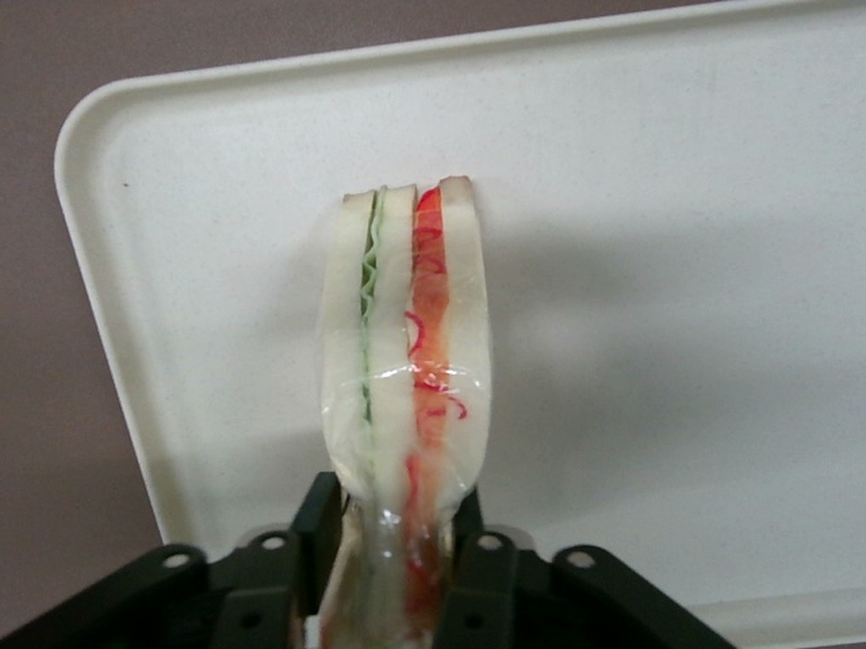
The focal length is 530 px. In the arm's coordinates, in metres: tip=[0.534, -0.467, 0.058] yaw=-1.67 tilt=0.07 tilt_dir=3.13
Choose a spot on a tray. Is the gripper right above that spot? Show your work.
Tray: at (675, 271)
Spot straight below the gripper: (397, 499)
Gap right in the image ≈ 0.106 m
Gap up in the image ≈ 0.064 m
Image right, in the arm's axes = (cos(yaw), sin(yaw)) = (cos(-1.67), sin(-1.67)) = (-0.099, -0.995)
Image up, in the arm's axes = (-sin(yaw), cos(yaw)) = (0.995, -0.099)
Move = gap right × image right + gap up × image up = 0.106 × (-0.099, -0.995) + 0.064 × (0.995, -0.099) = (0.053, -0.112) m
Goal = tip + move = (0.534, -0.467) + (0.053, -0.112) = (0.587, -0.579) m
Length of the move = √(0.053² + (-0.112)²) = 0.124 m
Lined up (within 0.02 m)? 0.124 ≥ 0.02, so no
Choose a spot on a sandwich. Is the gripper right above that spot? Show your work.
Sandwich: at (406, 365)
Spot straight below the gripper: (397, 499)
Gap right in the image ≈ 0.004 m
Gap up in the image ≈ 0.048 m
Image right, in the arm's axes = (cos(yaw), sin(yaw)) = (cos(-1.67), sin(-1.67)) = (-0.099, -0.995)
Image up, in the arm's axes = (-sin(yaw), cos(yaw)) = (0.995, -0.099)
Move = gap right × image right + gap up × image up = 0.004 × (-0.099, -0.995) + 0.048 × (0.995, -0.099) = (0.047, -0.009) m
Goal = tip + move = (0.534, -0.467) + (0.047, -0.009) = (0.581, -0.476) m
Length of the move = √(0.047² + (-0.009)²) = 0.048 m
Lined up (within 0.02 m)? 0.048 ≥ 0.02, so no
